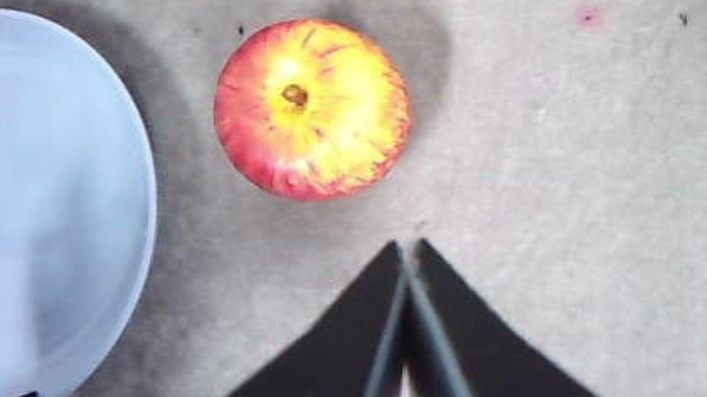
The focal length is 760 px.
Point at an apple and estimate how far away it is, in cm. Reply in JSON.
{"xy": [313, 111], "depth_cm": 28.5}
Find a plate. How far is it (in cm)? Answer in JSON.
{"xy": [10, 192], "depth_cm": 38.9}
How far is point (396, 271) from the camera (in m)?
0.11
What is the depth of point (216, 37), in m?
0.36
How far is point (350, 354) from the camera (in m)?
0.09
